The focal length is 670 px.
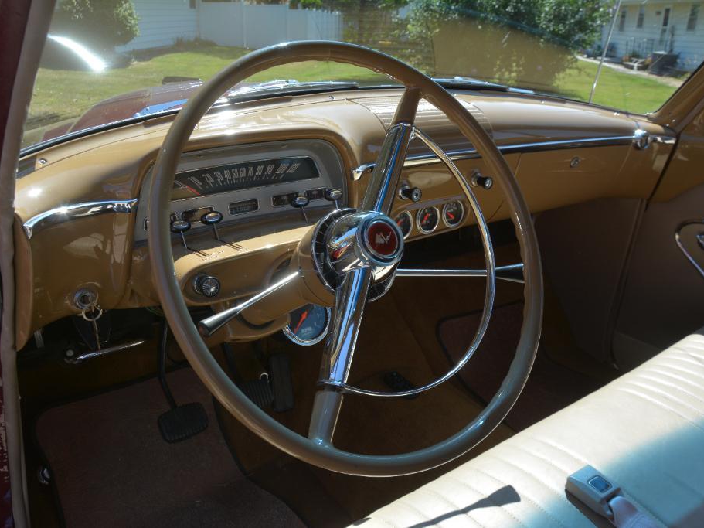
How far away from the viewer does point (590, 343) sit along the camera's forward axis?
2909 mm

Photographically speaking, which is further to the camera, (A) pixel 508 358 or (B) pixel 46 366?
(A) pixel 508 358

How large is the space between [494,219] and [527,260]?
39.7 inches

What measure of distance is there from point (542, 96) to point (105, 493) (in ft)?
6.60

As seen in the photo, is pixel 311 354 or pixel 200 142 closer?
pixel 200 142

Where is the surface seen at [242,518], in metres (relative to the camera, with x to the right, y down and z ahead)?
(-0.32, 0.75, 1.99)

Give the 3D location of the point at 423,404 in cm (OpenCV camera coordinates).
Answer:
(27, 52, 247)

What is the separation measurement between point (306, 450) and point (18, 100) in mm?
681

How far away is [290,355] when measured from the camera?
2.42 metres

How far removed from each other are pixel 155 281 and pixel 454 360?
1.89 meters

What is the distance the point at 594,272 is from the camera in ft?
9.34

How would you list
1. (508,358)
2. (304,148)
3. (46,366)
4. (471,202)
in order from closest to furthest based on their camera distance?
(471,202), (304,148), (46,366), (508,358)

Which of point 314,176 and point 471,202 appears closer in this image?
point 471,202

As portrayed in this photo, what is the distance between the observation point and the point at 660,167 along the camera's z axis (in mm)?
2511

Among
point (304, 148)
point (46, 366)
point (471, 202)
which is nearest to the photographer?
point (471, 202)

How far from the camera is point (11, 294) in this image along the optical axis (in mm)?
1199

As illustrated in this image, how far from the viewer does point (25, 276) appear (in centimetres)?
121

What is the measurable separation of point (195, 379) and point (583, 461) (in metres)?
1.41

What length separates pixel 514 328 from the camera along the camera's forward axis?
289cm

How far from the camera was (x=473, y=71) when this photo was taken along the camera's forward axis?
2383 millimetres

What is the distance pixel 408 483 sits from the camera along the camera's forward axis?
7.09 feet

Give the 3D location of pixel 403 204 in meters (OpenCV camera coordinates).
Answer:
(0.15, -0.17, 1.92)

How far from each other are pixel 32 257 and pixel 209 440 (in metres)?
1.12
